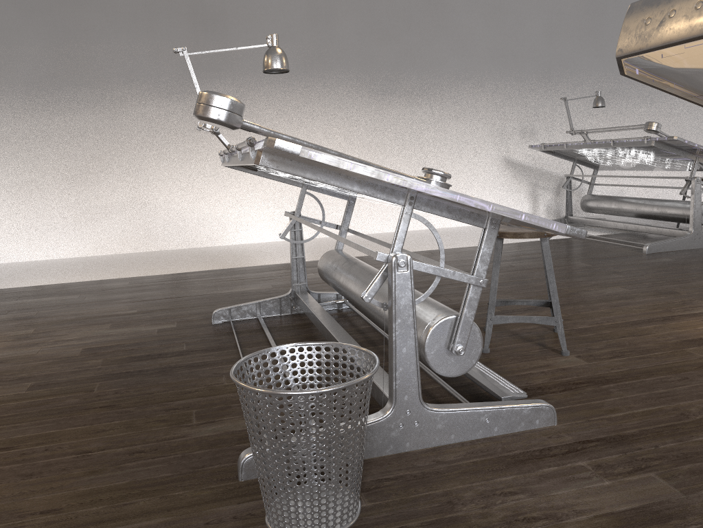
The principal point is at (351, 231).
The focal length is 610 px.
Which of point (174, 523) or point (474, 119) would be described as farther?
point (474, 119)

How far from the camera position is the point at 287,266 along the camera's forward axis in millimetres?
5020

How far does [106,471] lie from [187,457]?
8.8 inches

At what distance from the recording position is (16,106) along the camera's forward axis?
19.4 ft

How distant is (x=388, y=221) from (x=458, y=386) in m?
4.82

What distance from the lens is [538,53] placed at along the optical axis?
24.0 ft

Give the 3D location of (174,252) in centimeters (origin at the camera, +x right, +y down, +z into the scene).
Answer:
(-180, 21, 619)

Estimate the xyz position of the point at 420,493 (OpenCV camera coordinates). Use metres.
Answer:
(0.18, 0.66, 1.55)

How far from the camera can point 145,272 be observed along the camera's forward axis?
5.07 meters

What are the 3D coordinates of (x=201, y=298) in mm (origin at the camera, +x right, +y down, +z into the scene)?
(-973, 431, 3945)

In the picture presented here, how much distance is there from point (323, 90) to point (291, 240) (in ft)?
12.1

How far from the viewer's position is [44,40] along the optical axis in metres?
5.90

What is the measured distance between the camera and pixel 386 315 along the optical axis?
7.24ft

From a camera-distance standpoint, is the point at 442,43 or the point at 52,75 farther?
the point at 442,43

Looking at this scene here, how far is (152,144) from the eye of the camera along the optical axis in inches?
247

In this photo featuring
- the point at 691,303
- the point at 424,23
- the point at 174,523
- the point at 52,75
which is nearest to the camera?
the point at 174,523

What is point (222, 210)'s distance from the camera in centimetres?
651

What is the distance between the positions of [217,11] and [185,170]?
1.68m

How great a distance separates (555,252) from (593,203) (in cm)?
155

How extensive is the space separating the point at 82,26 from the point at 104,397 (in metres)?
4.84

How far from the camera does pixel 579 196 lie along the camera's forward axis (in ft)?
25.1

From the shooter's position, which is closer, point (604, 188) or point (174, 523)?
point (174, 523)

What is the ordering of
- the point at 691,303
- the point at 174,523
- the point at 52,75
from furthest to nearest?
1. the point at 52,75
2. the point at 691,303
3. the point at 174,523
